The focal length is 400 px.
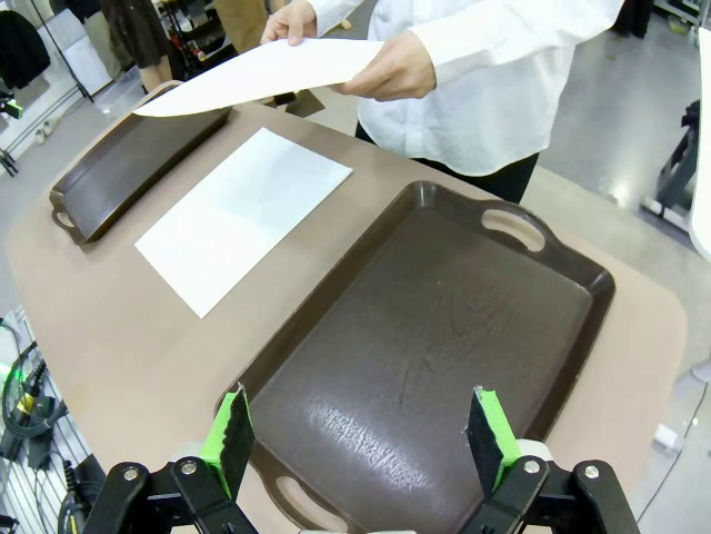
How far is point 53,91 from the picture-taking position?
276.9 centimetres

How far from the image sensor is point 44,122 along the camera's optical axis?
2.840 m

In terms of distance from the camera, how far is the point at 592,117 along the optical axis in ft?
6.121

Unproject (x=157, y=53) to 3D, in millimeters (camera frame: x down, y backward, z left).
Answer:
(-1195, -1719, 1074)

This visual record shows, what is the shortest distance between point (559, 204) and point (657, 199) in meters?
0.582

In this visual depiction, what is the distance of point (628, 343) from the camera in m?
0.379

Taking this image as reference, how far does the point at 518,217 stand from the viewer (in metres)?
0.468

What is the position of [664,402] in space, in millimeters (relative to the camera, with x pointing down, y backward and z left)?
(138, -337, -341)

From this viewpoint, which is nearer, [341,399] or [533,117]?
[341,399]

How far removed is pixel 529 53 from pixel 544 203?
1364 millimetres

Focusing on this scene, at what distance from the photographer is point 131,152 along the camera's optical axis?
71.3 cm

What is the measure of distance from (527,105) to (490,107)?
0.061 meters

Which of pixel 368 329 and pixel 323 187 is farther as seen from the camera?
pixel 323 187

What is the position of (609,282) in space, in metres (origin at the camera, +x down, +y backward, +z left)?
(0.005, -0.396, -0.287)

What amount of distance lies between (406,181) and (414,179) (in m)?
0.013

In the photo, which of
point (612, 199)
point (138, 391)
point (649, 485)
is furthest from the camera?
point (612, 199)

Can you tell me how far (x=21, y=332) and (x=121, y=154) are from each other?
485mm

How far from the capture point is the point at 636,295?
15.94 inches

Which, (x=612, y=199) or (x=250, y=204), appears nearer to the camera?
(x=250, y=204)

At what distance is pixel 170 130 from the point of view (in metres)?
0.724

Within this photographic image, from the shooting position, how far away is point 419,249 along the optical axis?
19.03 inches

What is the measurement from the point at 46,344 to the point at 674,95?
3371 mm

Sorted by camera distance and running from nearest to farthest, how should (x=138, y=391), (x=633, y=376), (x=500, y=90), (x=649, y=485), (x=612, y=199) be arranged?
(x=633, y=376) < (x=138, y=391) < (x=500, y=90) < (x=649, y=485) < (x=612, y=199)
